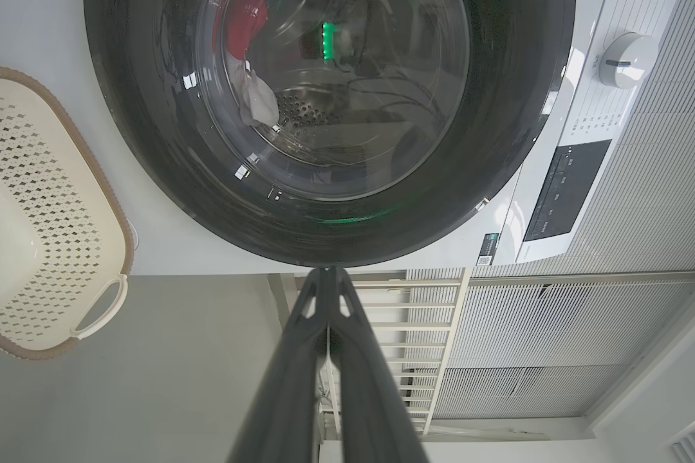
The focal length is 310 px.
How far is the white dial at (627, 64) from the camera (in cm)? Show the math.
True size: about 5.6 cm
Endpoints: (622, 88), (635, 33)
Apparent size = sqrt((635 - 622)^2 + (88 - 33)^2) = 57 px
Depth = focal length * true size / apparent size = 310 * 5.6 / 57 = 30.5 cm
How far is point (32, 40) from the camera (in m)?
0.344
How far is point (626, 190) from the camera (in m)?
1.503
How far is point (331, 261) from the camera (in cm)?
45.6
